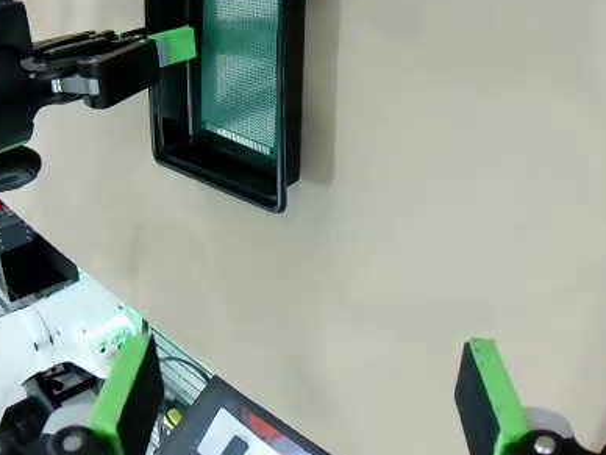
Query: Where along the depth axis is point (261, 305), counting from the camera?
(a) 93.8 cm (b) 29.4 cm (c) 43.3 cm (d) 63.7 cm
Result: c
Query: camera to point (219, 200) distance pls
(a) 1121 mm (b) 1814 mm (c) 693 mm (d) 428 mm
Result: d
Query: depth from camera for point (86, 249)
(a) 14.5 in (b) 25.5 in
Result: b
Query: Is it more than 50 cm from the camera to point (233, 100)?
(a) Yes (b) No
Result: b
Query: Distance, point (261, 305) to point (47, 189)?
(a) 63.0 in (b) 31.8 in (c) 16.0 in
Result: c
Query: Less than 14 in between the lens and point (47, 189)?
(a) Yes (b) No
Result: b
